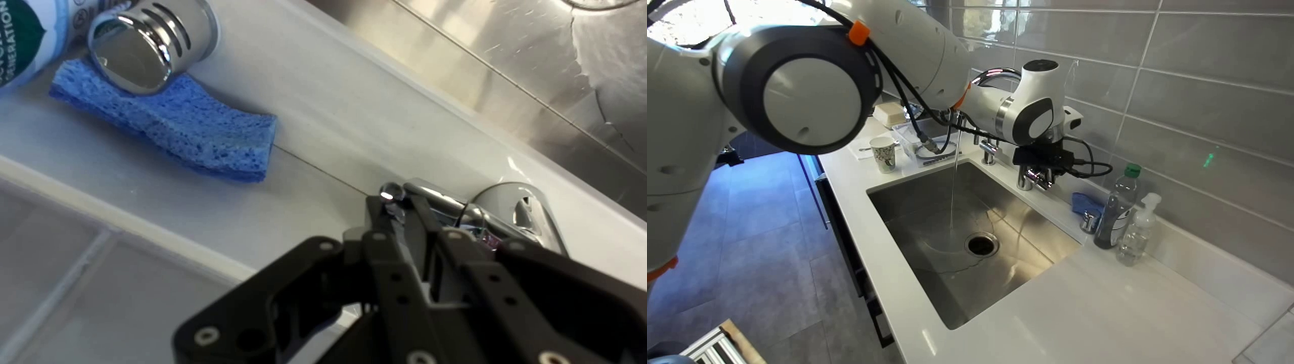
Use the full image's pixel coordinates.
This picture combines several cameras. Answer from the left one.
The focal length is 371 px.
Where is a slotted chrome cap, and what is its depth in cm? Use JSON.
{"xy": [136, 50], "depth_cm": 17.6}
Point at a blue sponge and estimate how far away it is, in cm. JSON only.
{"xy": [177, 126], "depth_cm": 19.7}
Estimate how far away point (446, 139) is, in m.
0.245
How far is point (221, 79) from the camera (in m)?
0.240
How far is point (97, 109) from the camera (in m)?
0.192
